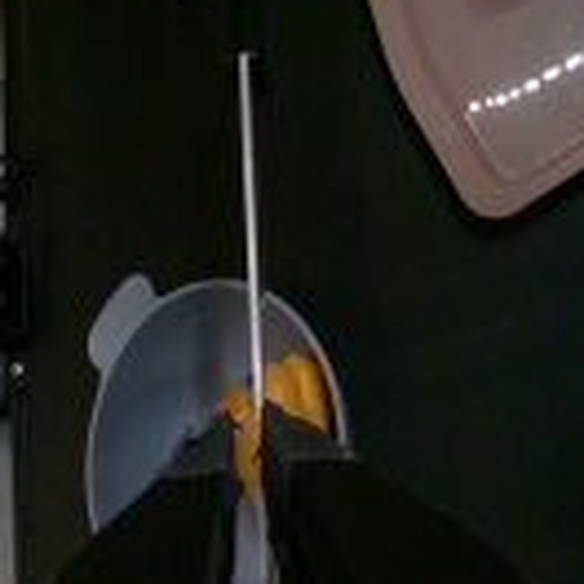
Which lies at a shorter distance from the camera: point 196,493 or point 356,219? point 196,493
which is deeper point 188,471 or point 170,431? point 170,431
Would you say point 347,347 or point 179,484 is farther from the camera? point 347,347
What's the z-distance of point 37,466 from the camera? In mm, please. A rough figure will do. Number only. 380
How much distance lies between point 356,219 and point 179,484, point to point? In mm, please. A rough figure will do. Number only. 260
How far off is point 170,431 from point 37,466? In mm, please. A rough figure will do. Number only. 97
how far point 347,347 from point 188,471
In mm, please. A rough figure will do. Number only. 236
